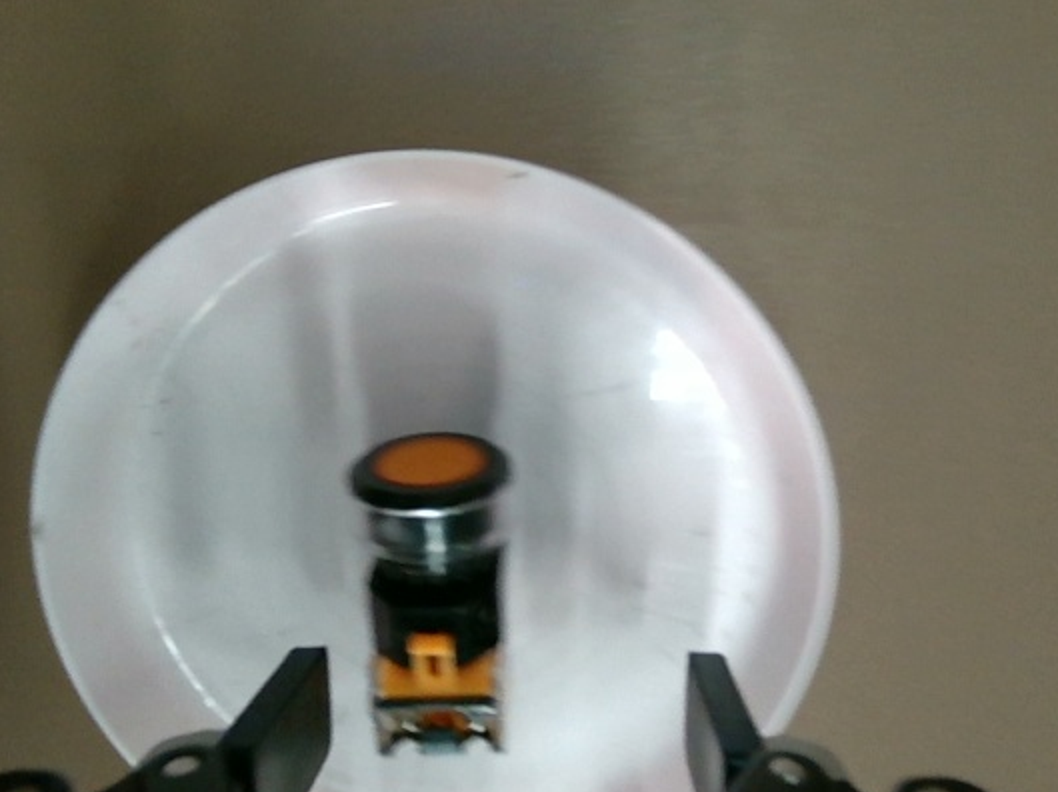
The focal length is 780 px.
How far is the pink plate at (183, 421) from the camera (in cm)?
17.9
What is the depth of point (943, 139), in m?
0.180
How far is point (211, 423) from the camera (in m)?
0.187
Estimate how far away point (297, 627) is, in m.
0.199
